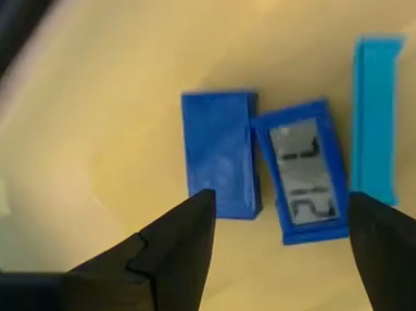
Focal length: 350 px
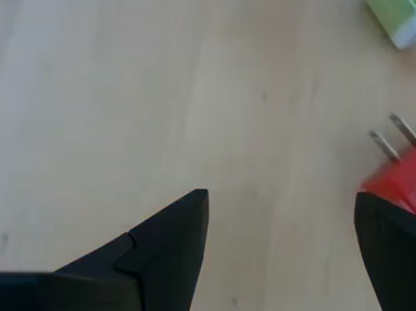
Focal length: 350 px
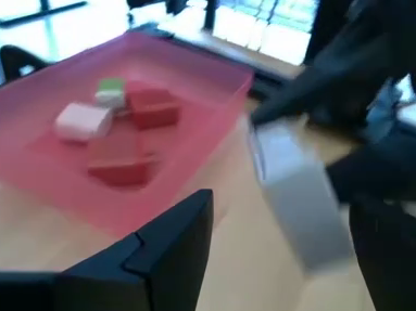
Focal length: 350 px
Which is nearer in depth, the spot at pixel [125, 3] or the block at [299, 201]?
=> the block at [299, 201]
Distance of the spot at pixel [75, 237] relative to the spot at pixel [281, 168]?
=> ~26.7 cm
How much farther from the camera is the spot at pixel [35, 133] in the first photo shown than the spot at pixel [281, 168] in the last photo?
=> 15.1 cm
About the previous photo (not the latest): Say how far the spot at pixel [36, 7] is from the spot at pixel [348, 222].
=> ~18.4 cm
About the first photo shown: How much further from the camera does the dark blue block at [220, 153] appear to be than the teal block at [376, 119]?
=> ~4.6 cm
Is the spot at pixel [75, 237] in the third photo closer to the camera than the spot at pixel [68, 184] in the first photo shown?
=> no
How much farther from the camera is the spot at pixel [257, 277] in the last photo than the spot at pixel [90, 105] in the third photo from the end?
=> 8.2 cm
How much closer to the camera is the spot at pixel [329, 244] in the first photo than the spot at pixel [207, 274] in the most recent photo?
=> 12.6 cm
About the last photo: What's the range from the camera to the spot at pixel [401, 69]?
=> ~11.4 cm
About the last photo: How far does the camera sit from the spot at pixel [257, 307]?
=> ~27.8 cm
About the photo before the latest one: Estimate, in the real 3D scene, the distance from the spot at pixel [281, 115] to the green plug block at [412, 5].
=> ~7.5 cm
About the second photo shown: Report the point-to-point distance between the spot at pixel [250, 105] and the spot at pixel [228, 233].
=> ~6.0 cm
